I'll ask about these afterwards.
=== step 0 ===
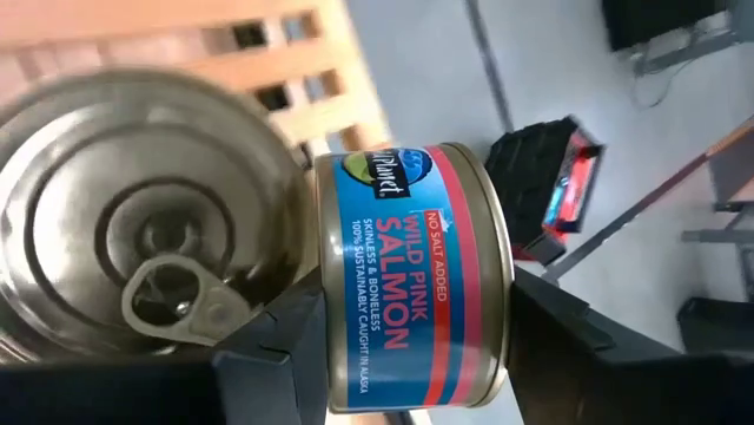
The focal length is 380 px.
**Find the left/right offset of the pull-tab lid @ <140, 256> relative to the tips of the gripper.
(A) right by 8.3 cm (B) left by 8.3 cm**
(B)

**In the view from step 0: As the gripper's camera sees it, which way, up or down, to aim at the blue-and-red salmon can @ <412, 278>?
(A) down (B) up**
(B)

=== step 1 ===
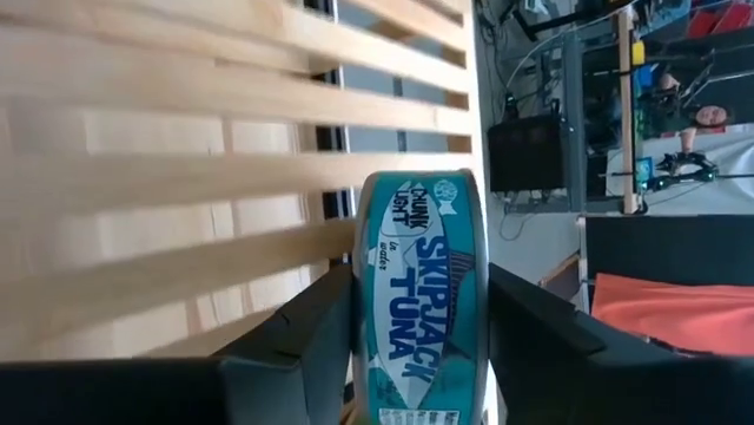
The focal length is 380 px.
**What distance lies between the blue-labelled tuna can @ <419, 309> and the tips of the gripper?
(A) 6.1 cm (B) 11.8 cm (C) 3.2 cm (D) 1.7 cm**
(D)

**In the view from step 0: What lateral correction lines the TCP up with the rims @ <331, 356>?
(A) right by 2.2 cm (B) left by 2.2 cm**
(B)

